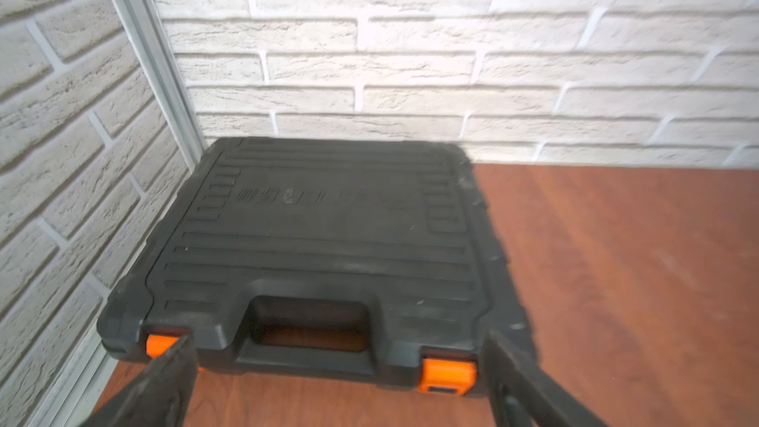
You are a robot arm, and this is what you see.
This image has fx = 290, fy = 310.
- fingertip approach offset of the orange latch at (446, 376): 7.1 cm.
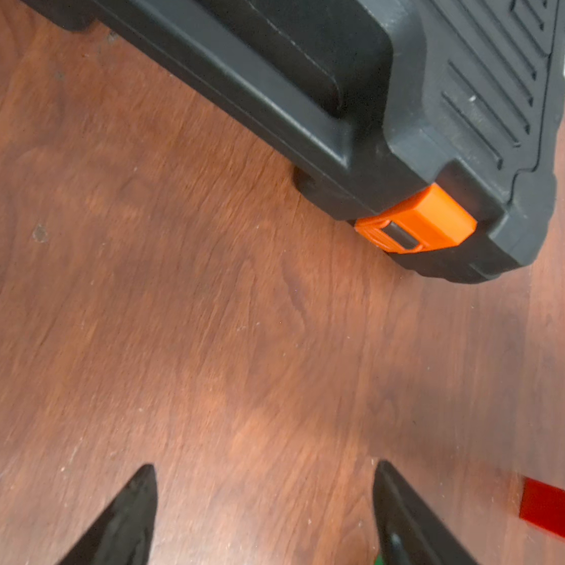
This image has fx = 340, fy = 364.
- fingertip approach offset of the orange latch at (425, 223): 10.0 cm.
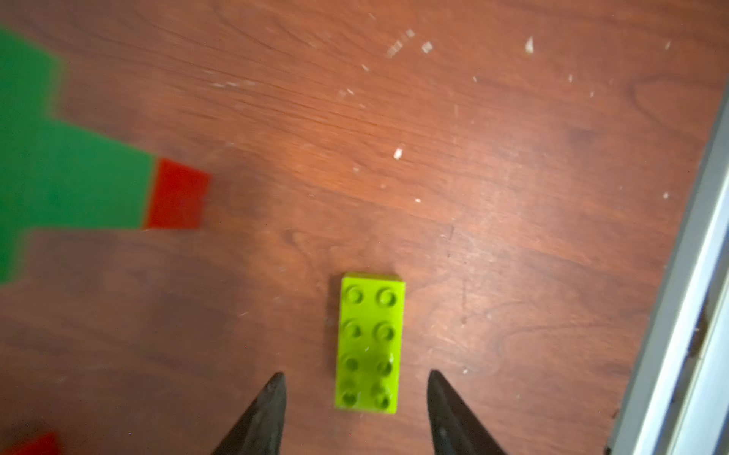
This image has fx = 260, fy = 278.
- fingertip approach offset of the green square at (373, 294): 3.7 cm.
